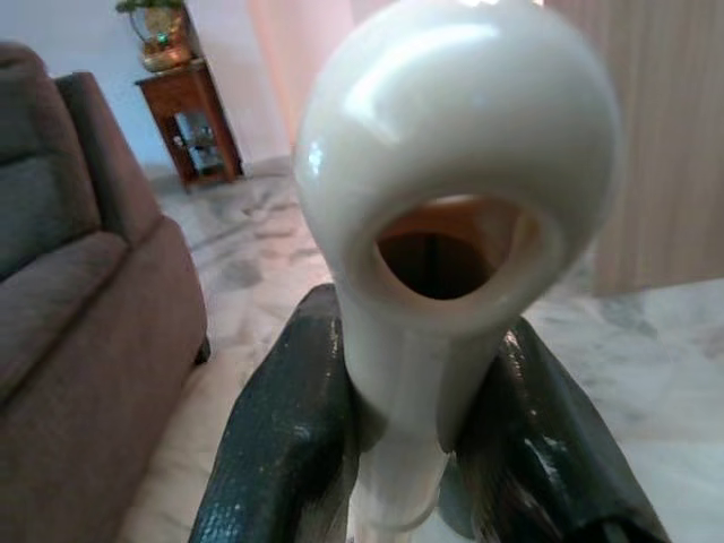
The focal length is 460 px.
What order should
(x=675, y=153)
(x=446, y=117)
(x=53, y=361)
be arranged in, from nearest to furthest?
1. (x=446, y=117)
2. (x=53, y=361)
3. (x=675, y=153)

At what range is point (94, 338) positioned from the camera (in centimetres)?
87.6

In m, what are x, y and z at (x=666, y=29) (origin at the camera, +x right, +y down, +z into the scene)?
(0.590, -0.473, 0.906)

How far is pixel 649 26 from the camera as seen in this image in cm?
90.4

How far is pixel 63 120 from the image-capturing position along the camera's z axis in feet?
2.999

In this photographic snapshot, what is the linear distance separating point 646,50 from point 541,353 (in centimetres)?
110.9

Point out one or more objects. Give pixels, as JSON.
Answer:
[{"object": "brush handle", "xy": [454, 214]}]

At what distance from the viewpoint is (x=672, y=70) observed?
941 mm

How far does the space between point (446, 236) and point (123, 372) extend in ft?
3.316

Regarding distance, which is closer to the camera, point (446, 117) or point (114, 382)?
point (446, 117)

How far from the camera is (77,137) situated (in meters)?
0.957

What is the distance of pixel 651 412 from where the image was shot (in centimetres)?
92.3

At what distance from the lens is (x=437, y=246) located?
66mm

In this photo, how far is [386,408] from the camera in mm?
66

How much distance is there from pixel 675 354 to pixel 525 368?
1.183 m

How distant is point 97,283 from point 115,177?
0.266 m

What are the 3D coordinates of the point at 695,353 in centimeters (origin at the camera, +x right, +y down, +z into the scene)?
(72.7, 18.3, 101.7)

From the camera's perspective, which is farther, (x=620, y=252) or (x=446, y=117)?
(x=620, y=252)
